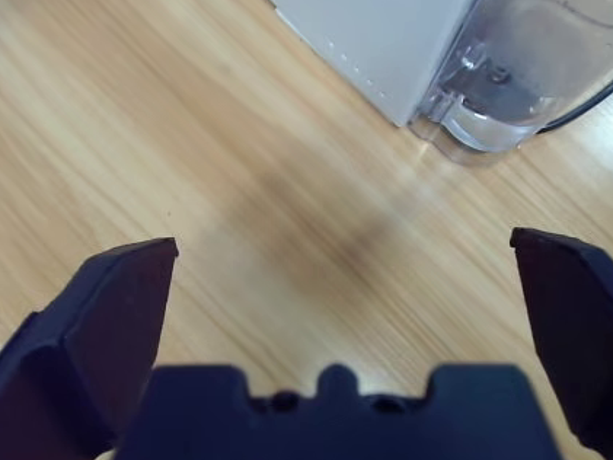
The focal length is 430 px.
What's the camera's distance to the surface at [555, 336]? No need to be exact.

Around 4 inches

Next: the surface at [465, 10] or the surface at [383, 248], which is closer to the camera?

The surface at [465, 10]

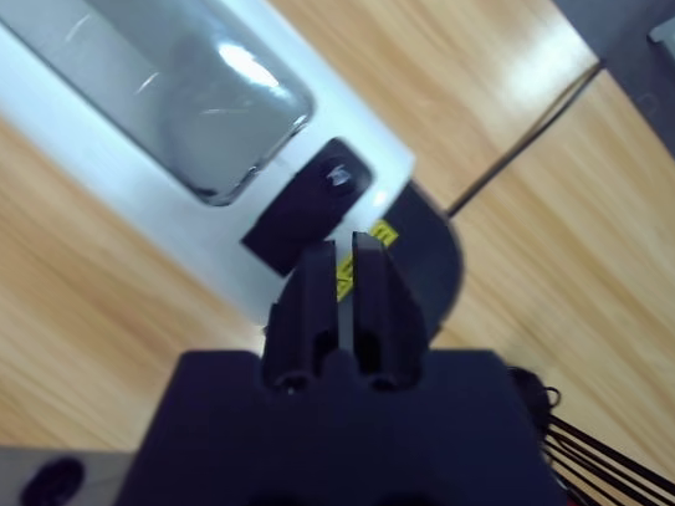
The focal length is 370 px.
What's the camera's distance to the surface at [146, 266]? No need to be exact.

Around 12 inches

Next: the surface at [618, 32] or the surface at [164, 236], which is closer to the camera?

The surface at [164, 236]

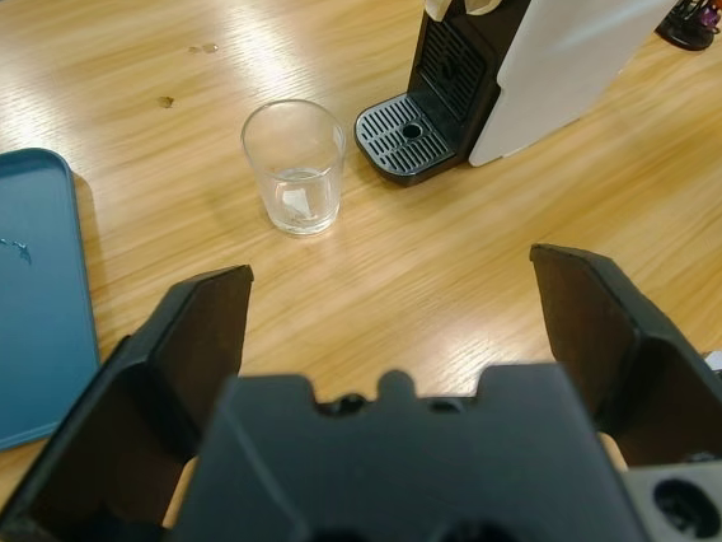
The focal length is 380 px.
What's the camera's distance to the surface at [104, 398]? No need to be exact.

Around 3 inches

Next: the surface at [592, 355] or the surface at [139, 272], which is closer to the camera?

The surface at [592, 355]

